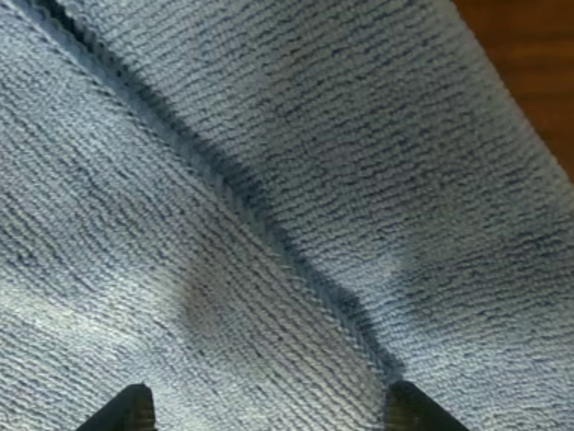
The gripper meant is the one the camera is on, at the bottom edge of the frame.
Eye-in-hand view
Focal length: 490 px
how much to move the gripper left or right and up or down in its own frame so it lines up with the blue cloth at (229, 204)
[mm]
left: 8, up: 33
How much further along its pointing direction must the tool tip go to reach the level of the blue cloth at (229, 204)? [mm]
31
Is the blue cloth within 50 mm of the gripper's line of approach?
yes
